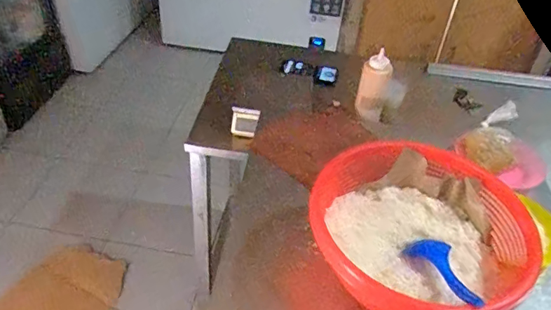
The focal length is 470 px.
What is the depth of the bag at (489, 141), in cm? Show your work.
Edges: (453, 149), (515, 103)
Physical size ~ 15.6 cm
Apparent size = sqrt((515 - 453)**2 + (149 - 103)**2) = 77 px
Depth = focal length * physical size / apparent size = 470 * 15.6 / 77 = 95.2 cm
